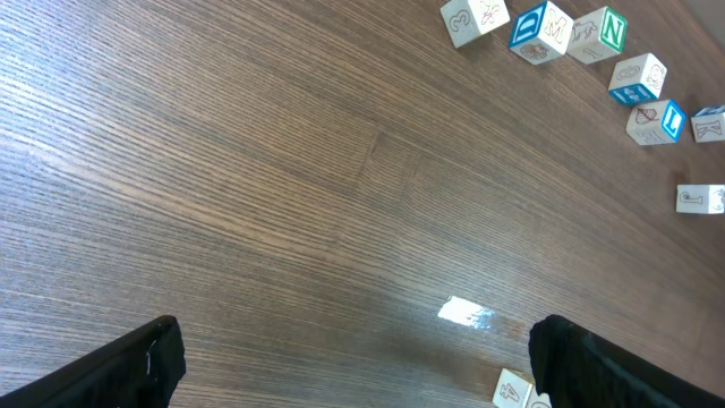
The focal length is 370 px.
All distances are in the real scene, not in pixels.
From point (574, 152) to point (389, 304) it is 22.0 cm.
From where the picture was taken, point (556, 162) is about 32.1 cm away.
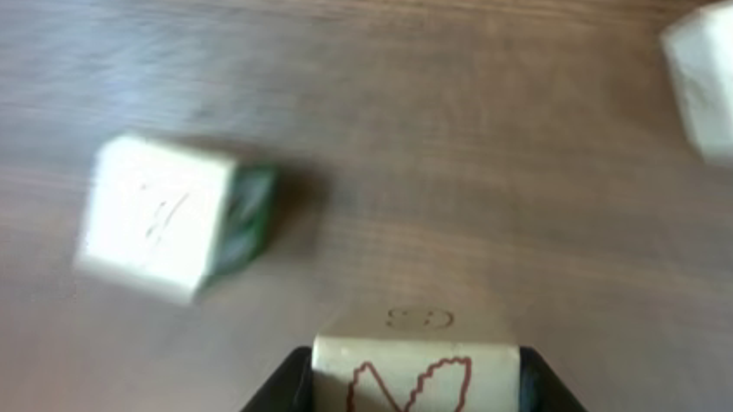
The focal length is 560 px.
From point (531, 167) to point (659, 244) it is 3.6 cm.
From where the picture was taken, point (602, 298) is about 13.4 cm away.
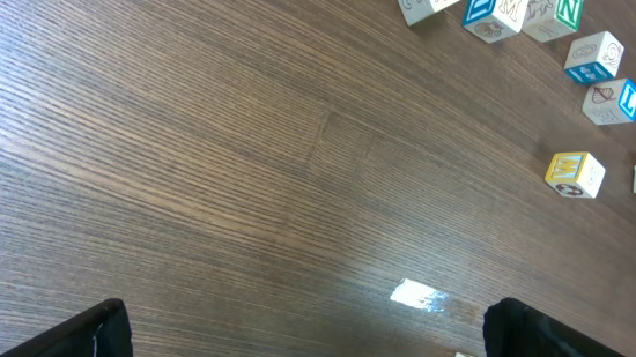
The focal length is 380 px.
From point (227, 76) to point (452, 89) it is 17.4 cm.
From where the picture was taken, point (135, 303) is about 20.5 cm away.
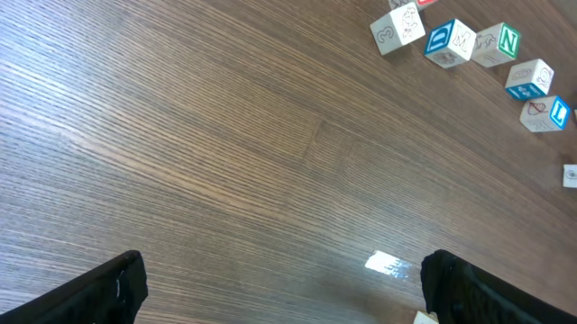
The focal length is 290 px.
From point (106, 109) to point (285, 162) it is 13.4 cm.
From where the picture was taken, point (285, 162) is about 24.3 cm away.
